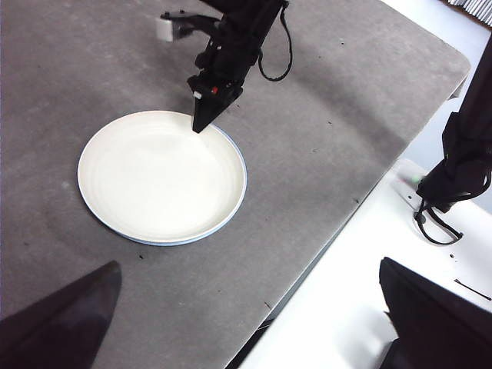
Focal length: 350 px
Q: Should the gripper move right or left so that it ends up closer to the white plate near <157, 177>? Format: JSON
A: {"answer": "left"}
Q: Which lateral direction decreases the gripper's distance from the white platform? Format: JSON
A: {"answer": "right"}
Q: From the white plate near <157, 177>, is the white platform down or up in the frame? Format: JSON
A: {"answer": "down"}
